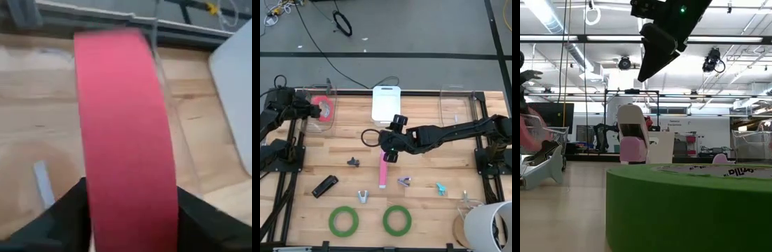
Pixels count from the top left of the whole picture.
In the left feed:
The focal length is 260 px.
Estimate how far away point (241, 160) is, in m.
0.325
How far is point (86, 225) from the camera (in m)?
0.083
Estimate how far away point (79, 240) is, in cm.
7.2
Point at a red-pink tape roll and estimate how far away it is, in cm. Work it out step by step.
Location: (123, 137)
Edges: (86, 164), (173, 155)
Size in pixels = √((173 − 86)² + (164 − 155)²) = 87 px
Physical size ≈ 2.4 cm
Depth = focal length × physical size ÷ size in pixels = 260 × 2.4 ÷ 87 = 7.2 cm
